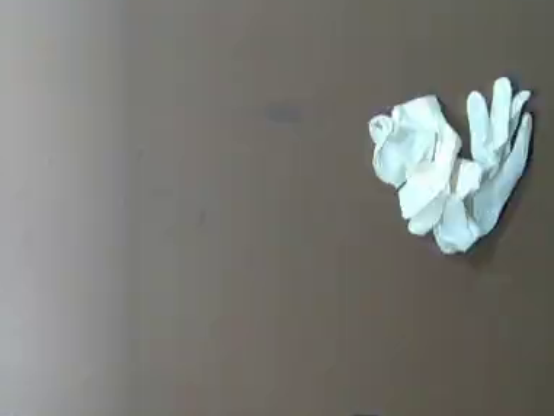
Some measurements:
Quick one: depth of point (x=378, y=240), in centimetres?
Approximately 63.0 centimetres
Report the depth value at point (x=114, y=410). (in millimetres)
Approximately 605 millimetres
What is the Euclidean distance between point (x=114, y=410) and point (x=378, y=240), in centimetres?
Approximately 34.9 centimetres
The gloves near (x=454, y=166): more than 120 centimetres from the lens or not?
Nope
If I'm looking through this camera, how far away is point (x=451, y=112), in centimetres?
Approximately 63.6 centimetres
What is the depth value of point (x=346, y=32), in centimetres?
Approximately 62.6 centimetres
